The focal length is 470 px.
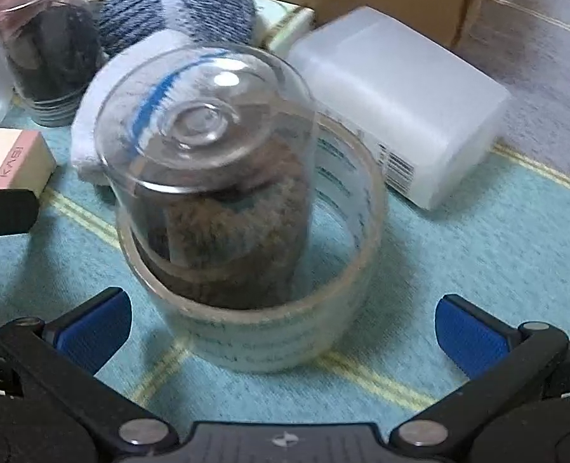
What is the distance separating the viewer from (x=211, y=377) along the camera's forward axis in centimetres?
15.7

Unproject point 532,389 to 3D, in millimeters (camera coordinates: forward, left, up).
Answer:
(73, -44, -29)

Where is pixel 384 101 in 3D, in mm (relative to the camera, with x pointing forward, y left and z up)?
(176, -39, 50)

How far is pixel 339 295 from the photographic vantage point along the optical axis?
125 millimetres

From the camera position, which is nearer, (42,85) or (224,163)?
(224,163)

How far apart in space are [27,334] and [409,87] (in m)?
0.158

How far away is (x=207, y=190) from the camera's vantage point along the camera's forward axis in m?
0.096

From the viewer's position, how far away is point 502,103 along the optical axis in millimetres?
172

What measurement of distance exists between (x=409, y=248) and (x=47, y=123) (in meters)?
0.192

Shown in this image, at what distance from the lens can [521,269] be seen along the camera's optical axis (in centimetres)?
17.5

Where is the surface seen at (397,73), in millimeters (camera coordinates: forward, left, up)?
(181, -46, 64)

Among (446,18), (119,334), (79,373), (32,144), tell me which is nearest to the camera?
(79,373)

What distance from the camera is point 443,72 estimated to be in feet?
0.594

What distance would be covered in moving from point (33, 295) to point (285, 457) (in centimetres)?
15.7

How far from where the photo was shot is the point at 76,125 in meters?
0.185

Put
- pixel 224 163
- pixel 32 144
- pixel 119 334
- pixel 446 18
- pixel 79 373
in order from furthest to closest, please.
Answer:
pixel 446 18, pixel 32 144, pixel 119 334, pixel 224 163, pixel 79 373

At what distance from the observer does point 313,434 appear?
59 millimetres

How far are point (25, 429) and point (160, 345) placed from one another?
4.37 inches

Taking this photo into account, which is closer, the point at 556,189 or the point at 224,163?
the point at 224,163

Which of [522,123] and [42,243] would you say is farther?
[522,123]

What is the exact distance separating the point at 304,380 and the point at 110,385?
68 mm

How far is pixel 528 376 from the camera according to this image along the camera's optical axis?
0.235 ft

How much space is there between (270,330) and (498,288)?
9.8cm
